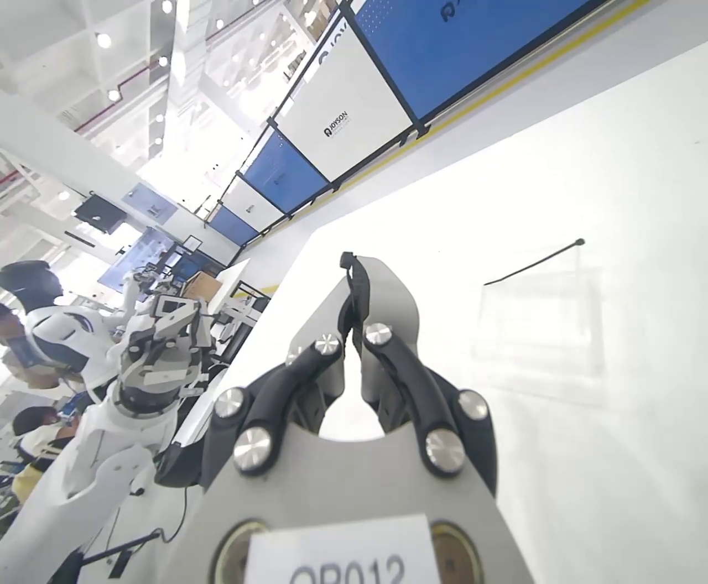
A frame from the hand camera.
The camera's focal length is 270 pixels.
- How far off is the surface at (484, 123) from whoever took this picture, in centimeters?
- 164 cm
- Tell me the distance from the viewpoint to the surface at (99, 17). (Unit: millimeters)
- 3863 mm
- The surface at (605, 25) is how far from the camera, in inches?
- 52 in
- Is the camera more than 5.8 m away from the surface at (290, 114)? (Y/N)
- N
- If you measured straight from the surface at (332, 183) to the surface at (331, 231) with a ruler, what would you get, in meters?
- 2.74 m
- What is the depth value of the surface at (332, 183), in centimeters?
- 323 cm
